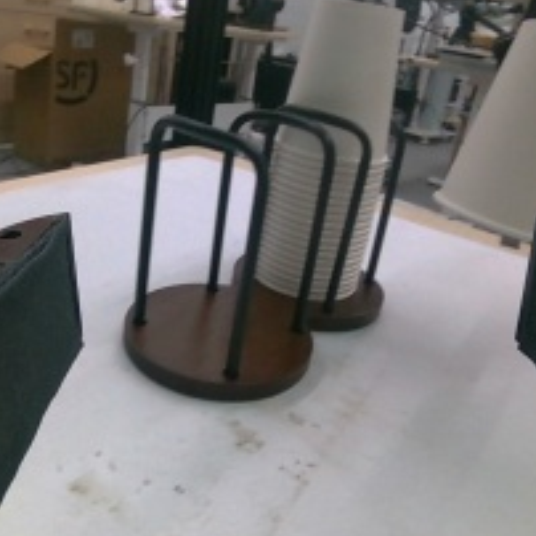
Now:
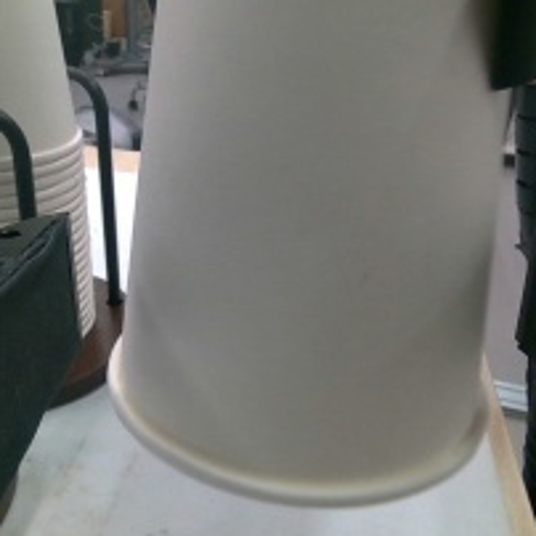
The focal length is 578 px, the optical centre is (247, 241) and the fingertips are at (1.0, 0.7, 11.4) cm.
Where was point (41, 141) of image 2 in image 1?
[372, 154]
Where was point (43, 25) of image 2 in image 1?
[390, 77]
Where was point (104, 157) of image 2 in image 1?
[392, 183]
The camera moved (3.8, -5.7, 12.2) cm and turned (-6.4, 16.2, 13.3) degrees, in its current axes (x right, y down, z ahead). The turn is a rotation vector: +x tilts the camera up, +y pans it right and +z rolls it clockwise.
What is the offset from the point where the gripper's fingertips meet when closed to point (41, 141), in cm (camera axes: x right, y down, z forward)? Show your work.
Match in image 1: (372, 154)
Lens distortion: small
With the camera's turn undone = (372, 154) rotated by (6.4, -16.2, -13.3) degrees = (178, 81)
Parallax in x = 178 − 41 = 137 px
Pixels from centre = 178 − 247 = -69 px
Depth = (focal length × move right − pixels from centre × move ahead) ÷ parallax = (578 × 3.8 − (-69) × 12.2) ÷ 137 = (2196.4 − (-841.8)) ÷ 137 = 3038.2 ÷ 137 = 22.2 cm
Right of the camera = (x − centre x) × depth ÷ focal length = (41 − 247) × 22.2 ÷ 578 = -7.9 cm
Down from the camera = (y − centre y) × depth ÷ focal length = (141 − 241) × 22.2 ÷ 578 = -3.8 cm
Offset = (right, down, depth) − fingertips = (-7.9, -3.8, 22.2) − (1.0, 0.7, 11.4) = (-8.9, -4.5, 10.8) cm
Would closing now pinch that exact spot? no
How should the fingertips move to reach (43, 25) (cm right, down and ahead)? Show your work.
Match in image 1: (390, 77)
Lens distortion: small
With the camera's turn undone = (390, 77) rotated by (6.4, -16.2, -13.3) degrees = (178, -2)
Parallax in x = 178 − 43 = 135 px
Pixels from centre = 178 − 247 = -69 px
Depth = (focal length × move right − pixels from centre × move ahead) ÷ parallax = (578 × 3.8 − (-69) × 12.2) ÷ 135 = (2196.4 − (-841.8)) ÷ 135 = 3038.2 ÷ 135 = 22.5 cm
Right of the camera = (x − centre x) × depth ÷ focal length = (43 − 247) × 22.5 ÷ 578 = -7.9 cm
Down from the camera = (y − centre y) × depth ÷ focal length = (25 − 241) × 22.5 ÷ 578 = -8.4 cm
Offset = (right, down, depth) − fingertips = (-7.9, -8.4, 22.5) − (1.0, 0.7, 11.4) = (-8.9, -9.1, 11.1) cm
Would closing now pinch that exact spot? no
